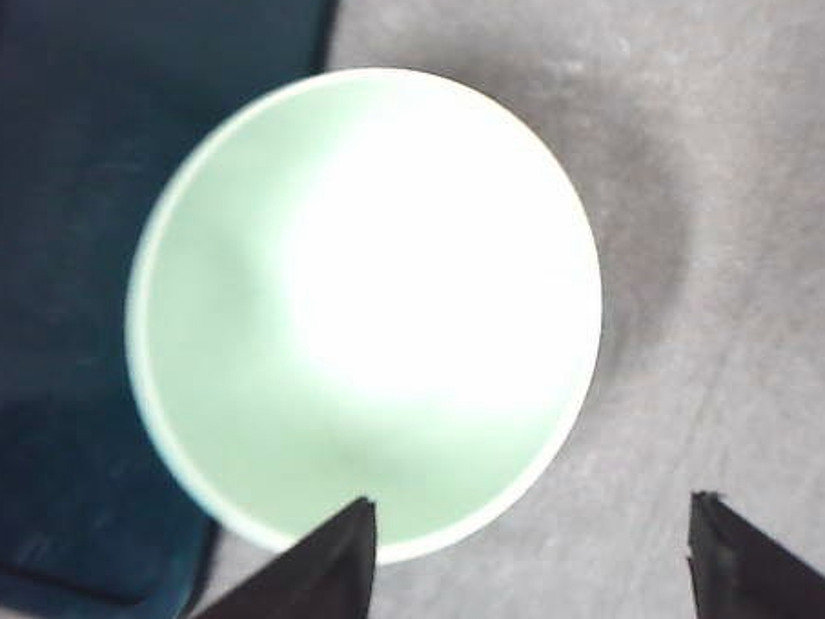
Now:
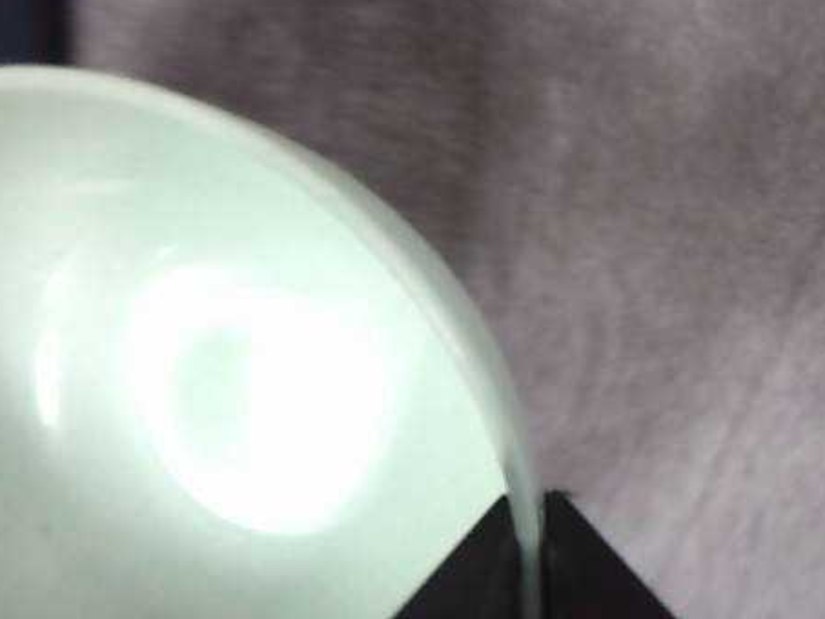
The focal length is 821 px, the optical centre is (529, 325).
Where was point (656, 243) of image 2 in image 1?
[660, 273]
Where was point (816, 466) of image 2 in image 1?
[762, 416]
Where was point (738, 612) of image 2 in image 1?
hidden
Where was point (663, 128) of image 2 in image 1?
[665, 206]
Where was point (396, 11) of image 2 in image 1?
hidden
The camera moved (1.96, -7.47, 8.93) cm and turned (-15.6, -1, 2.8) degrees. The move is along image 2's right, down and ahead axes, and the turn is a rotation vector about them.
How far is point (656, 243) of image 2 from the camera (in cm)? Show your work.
Match in image 1: (660, 273)
Lens distortion: small
With the camera's turn undone = (660, 273) rotated by (15.6, 1, -2.8) degrees = (674, 31)
Disparity in y = 31 - 243 = -212 px
Pixels from centre = 31 - 325 = -294 px
Depth = (focal length * move down - pixels from centre * move ahead) / disparity = (821 * (-7.47) - (-294) * 8.93) / (-212) = (-6132.87 - (-2625.42)) / (-212) = -3507.45 / (-212) = 16.5 cm
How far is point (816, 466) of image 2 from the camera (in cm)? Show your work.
Match in image 1: (762, 416)
Lens distortion: small
With the camera's turn undone = (762, 416) rotated by (15.6, 1, -2.8) degrees = (779, 179)
Disparity in y = 179 - 466 = -287 px
Pixels from centre = 179 - 325 = -146 px
Depth = (focal length * move down - pixels from centre * move ahead) / disparity = (821 * (-7.47) - (-146) * 8.93) / (-287) = (-6132.87 - (-1303.78)) / (-287) = -4829.09 / (-287) = 16.8 cm
